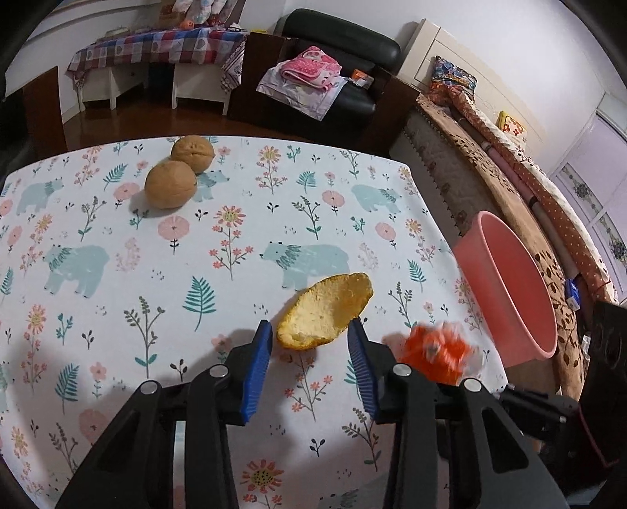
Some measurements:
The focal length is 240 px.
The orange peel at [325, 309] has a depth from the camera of 14.5 cm.
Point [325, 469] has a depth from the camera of 9.8 cm.
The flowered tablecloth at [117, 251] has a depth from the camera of 12.1 cm.
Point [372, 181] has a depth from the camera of 25.4 cm.
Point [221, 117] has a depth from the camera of 113.4 cm.
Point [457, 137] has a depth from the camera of 75.3 cm.
